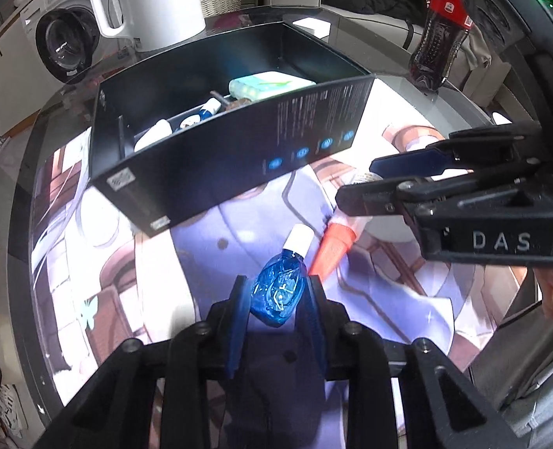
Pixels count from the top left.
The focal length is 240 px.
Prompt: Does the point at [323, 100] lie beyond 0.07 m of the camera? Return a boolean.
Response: true

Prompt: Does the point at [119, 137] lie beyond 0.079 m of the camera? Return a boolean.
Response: true

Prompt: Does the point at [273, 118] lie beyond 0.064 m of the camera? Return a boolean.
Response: true

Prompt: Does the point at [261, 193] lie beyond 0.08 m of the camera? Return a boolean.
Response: true

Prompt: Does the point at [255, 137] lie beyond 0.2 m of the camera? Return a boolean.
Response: false

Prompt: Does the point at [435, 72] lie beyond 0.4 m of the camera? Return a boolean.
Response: false

